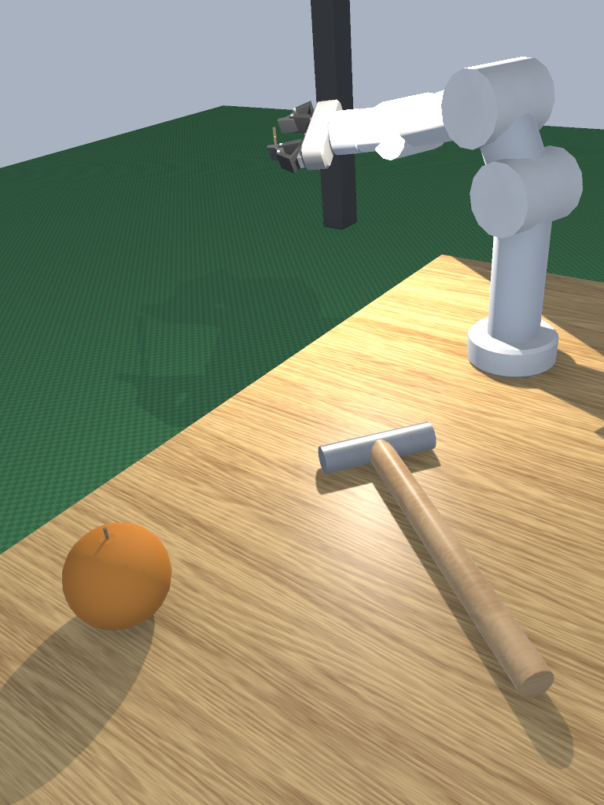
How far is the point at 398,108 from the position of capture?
38.23 inches

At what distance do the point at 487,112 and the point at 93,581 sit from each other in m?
0.554

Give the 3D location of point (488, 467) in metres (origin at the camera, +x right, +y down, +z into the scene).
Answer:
(0.174, 0.060, 0.679)

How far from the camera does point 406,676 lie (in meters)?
0.492

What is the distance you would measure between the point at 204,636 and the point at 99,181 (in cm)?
410.7

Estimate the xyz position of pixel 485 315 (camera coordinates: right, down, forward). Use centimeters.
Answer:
(24.0, -11.4, 95.2)

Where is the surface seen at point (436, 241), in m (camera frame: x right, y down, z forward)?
(0.548, -0.657, 2.978)

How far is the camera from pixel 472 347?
830 millimetres

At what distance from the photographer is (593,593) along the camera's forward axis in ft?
1.775

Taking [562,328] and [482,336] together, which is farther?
[562,328]

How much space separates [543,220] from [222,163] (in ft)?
12.833

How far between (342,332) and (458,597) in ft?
1.548

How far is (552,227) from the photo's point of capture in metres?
3.021

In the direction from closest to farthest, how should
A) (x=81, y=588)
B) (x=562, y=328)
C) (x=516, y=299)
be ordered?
(x=81, y=588) < (x=516, y=299) < (x=562, y=328)

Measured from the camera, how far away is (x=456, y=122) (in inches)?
29.09

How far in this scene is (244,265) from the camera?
2906 mm

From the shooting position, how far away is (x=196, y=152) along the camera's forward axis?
4677mm

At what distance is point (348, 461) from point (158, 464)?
19.1 cm

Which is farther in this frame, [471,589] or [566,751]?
[471,589]

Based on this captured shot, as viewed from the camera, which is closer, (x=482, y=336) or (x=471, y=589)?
(x=471, y=589)

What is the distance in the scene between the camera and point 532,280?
30.35 inches

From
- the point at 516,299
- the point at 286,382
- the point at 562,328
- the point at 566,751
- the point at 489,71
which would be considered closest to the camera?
the point at 566,751

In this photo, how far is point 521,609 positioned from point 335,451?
0.220 m
